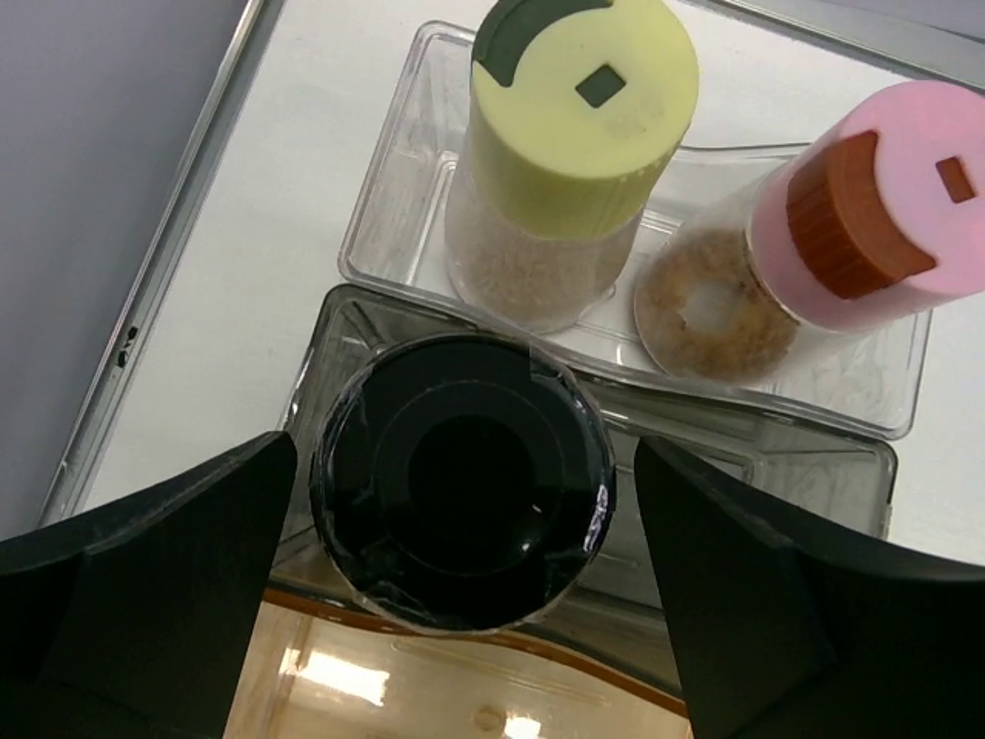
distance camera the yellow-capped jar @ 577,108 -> About 11.9 cm.
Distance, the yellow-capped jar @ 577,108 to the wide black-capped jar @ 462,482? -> About 7.7 cm.
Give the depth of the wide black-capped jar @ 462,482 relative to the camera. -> About 10.9 cm.
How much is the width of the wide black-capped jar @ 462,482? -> About 5.6 cm.
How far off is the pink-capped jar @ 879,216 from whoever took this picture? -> About 12.0 cm.
